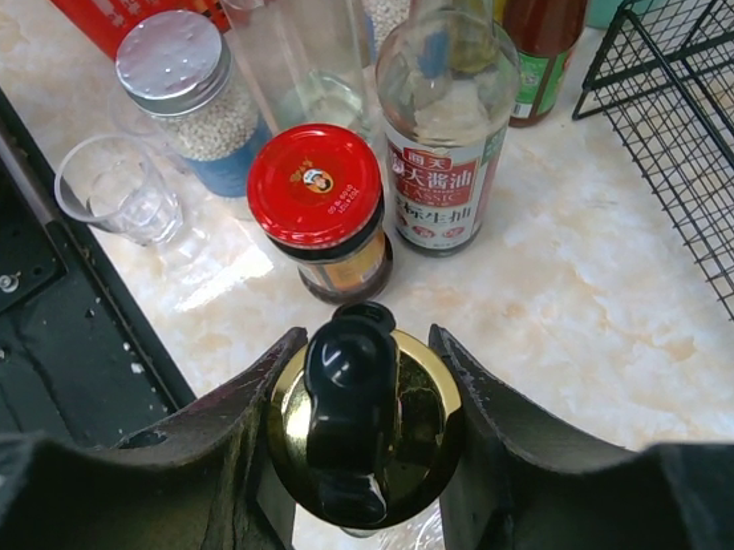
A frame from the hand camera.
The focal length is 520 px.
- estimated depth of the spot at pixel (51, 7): 48.7 centimeters
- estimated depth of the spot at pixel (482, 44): 20.2 centimeters
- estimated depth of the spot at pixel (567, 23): 30.1 centimeters
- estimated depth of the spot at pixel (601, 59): 33.0 centimeters
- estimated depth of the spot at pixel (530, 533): 5.6 centimeters
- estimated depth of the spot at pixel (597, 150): 38.9 centimeters
